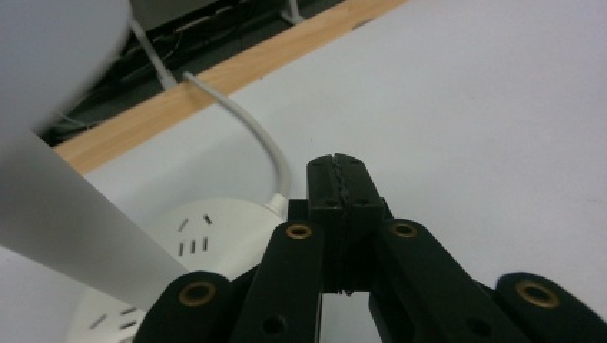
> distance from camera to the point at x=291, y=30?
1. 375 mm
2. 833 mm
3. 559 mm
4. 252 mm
1.
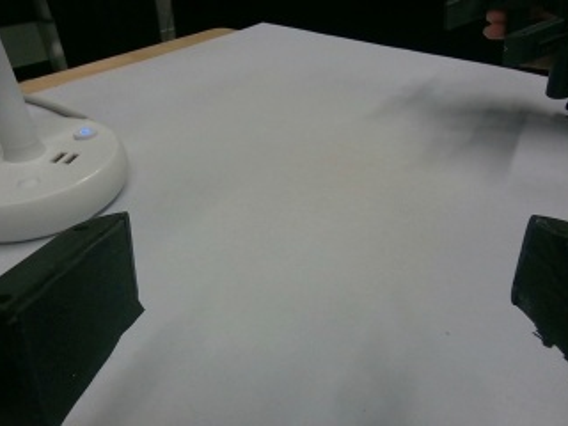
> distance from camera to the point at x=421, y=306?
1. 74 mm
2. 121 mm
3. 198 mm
3.
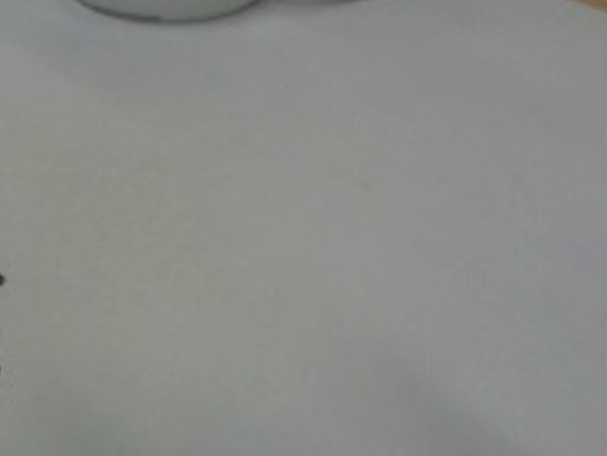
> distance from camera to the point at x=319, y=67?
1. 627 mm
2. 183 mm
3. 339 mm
3.
